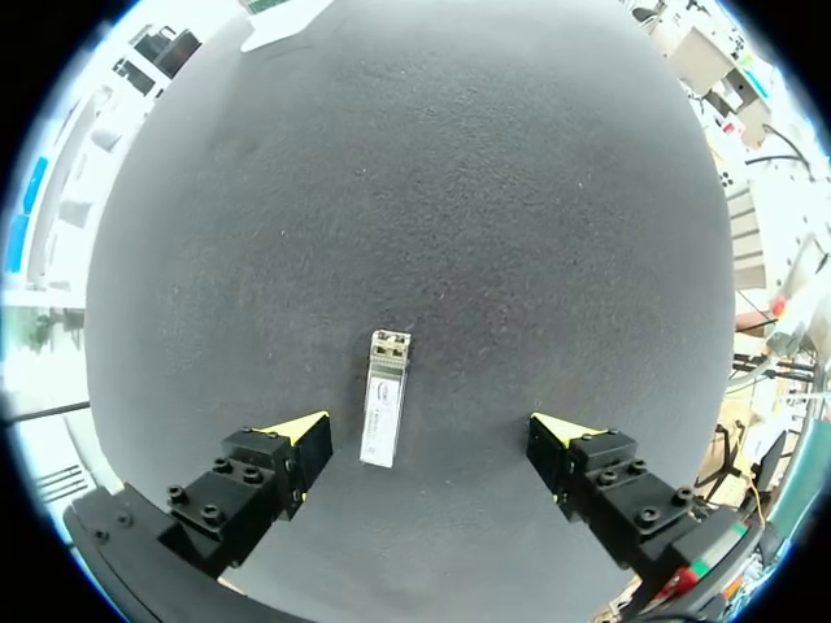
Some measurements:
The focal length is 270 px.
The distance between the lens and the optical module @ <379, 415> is 9.9 cm.
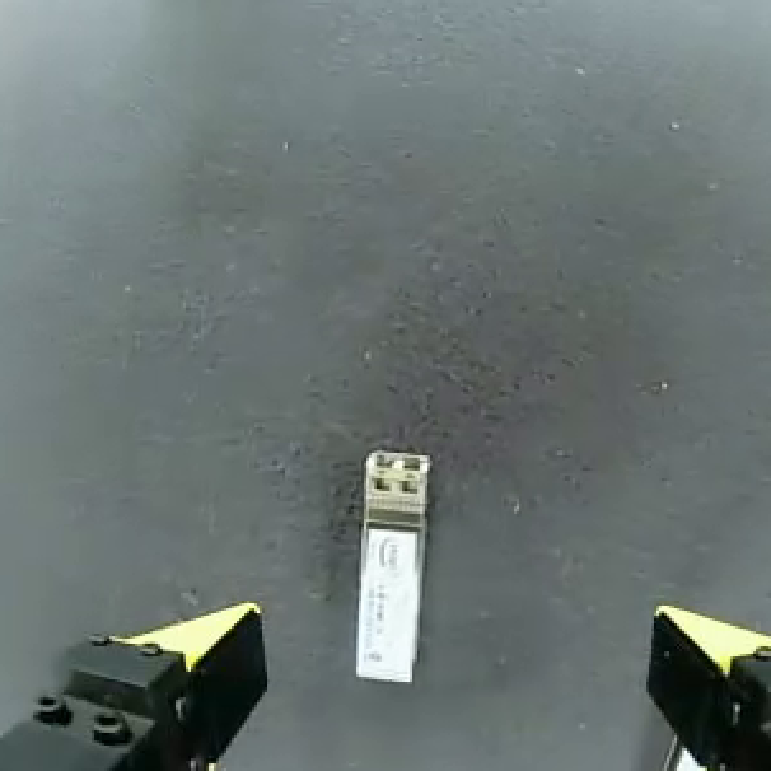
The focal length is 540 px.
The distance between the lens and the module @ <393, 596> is 11.9 cm.
